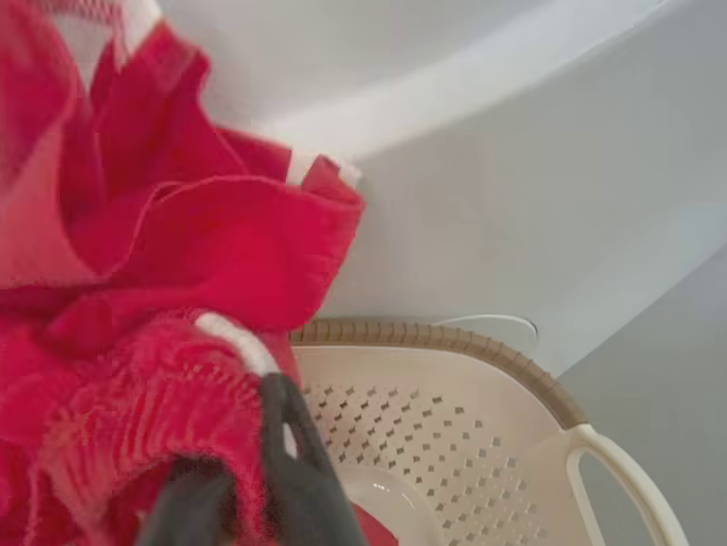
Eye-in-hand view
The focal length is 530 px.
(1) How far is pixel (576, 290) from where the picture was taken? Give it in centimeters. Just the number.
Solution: 27.0
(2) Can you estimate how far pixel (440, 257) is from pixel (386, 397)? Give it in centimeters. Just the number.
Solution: 9.1
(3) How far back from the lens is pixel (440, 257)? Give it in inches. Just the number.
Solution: 8.7
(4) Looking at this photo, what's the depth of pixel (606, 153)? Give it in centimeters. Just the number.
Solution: 19.3
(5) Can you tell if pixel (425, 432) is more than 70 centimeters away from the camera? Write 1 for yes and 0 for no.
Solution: 0
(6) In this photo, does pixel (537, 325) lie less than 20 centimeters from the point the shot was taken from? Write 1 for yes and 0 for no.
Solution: 0
